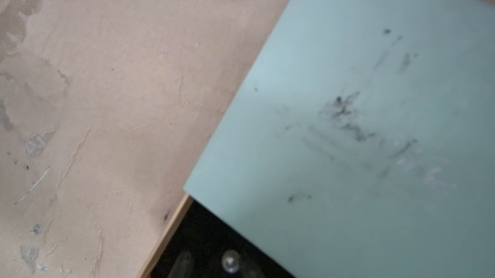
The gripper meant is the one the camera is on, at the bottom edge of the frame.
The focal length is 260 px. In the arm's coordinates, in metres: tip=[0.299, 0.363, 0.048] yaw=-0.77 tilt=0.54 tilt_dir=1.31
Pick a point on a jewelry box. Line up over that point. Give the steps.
Jewelry box: at (386, 99)
Where the gripper would land: (225, 254)
Gap right in the image ≈ 0.055 m
Gap up in the image ≈ 0.059 m
Image right, in the arm's axes = (cos(yaw), sin(yaw)) = (cos(-0.77), sin(-0.77)) = (0.718, -0.696)
Image up, in the arm's axes = (-sin(yaw), cos(yaw)) = (0.696, 0.718)
Move = gap right × image right + gap up × image up = 0.055 × (0.718, -0.696) + 0.059 × (0.696, 0.718) = (0.081, 0.004) m
New position = tip + move = (0.299, 0.363) + (0.081, 0.004) = (0.380, 0.367) m
Distance to move = √(0.081² + 0.004²) = 0.081 m
Lined up before moving (within 0.02 m)? 0.081 ≥ 0.02, so no
